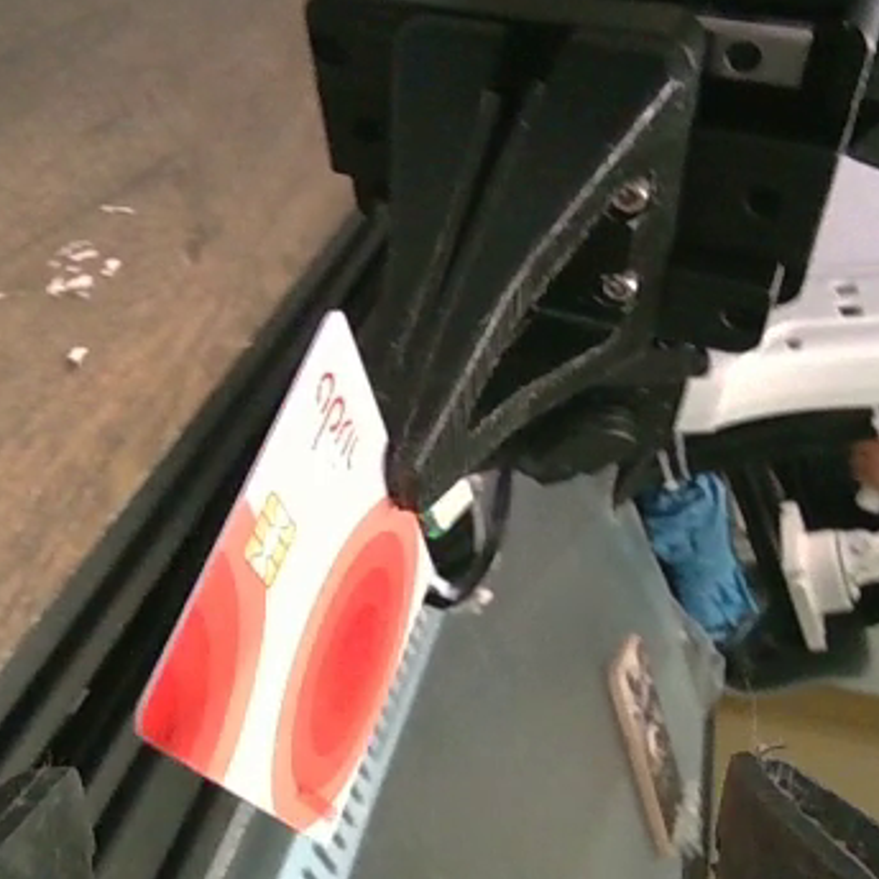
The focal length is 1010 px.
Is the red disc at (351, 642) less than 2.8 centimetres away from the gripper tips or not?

Nope.

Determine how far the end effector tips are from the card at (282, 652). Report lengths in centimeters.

3.9 centimetres.

